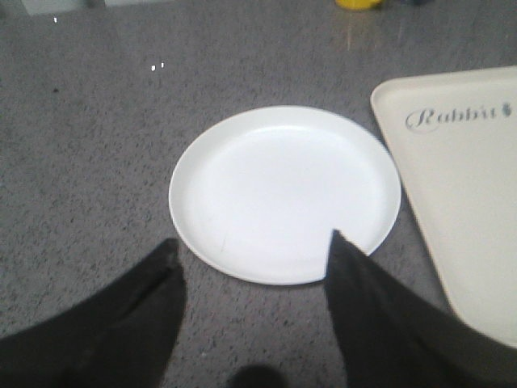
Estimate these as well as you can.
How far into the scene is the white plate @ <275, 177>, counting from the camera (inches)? Somewhere near 13.7 inches.
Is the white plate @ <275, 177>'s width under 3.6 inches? no
